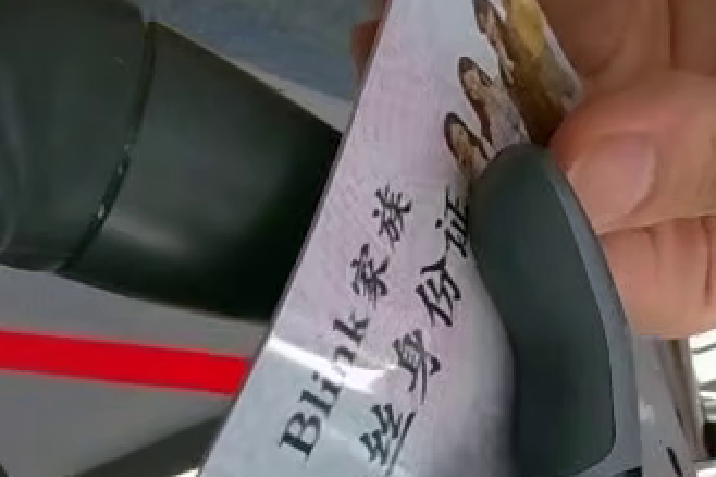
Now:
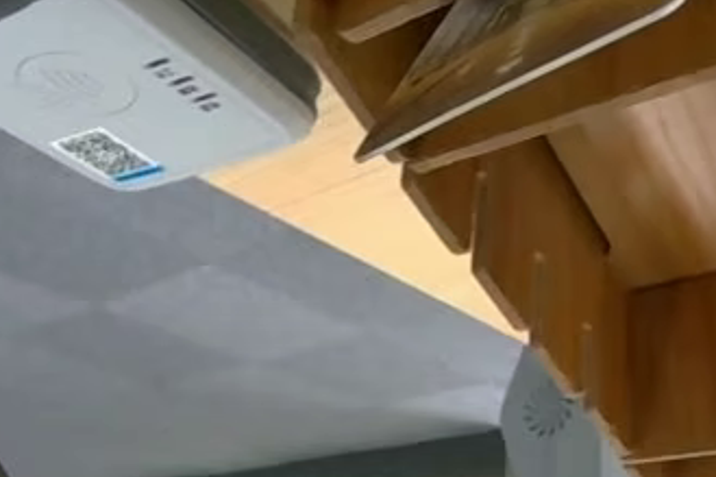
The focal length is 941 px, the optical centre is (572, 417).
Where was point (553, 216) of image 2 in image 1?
out of view
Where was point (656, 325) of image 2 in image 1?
out of view
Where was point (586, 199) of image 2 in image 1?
out of view
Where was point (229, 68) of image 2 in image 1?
out of view
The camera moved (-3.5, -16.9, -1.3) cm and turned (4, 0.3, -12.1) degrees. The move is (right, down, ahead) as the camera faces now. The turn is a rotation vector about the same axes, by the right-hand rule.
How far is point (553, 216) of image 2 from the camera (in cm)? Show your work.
In image 1: out of view, so can't triangulate
Depth ≈ 23.9 cm
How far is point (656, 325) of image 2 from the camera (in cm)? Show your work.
In image 1: out of view, so can't triangulate
Depth ≈ 26.2 cm
